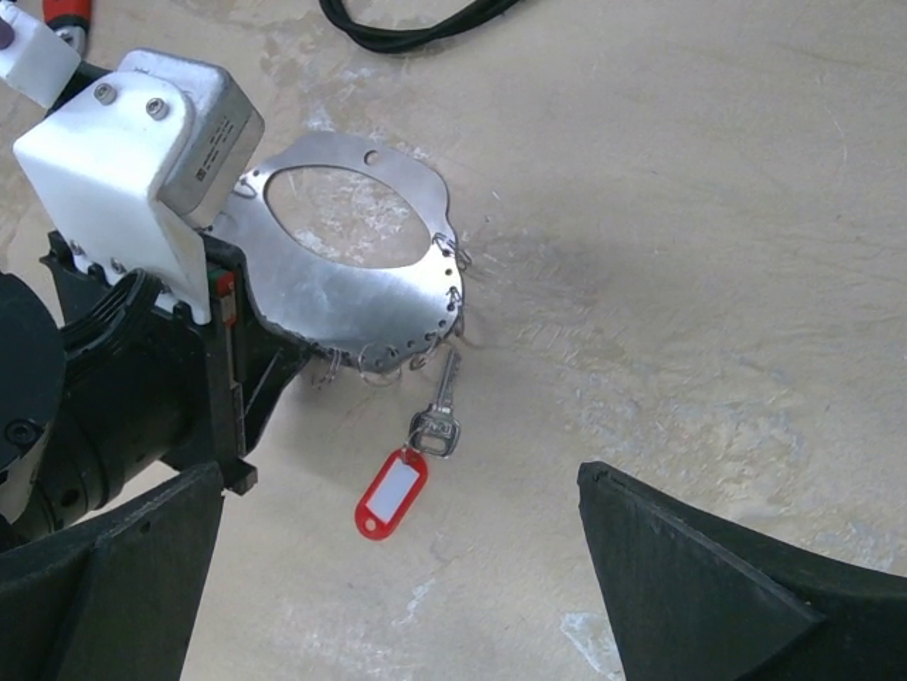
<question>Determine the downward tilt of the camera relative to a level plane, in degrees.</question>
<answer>70</answer>
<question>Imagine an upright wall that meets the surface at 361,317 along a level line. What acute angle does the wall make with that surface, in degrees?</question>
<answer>90</answer>
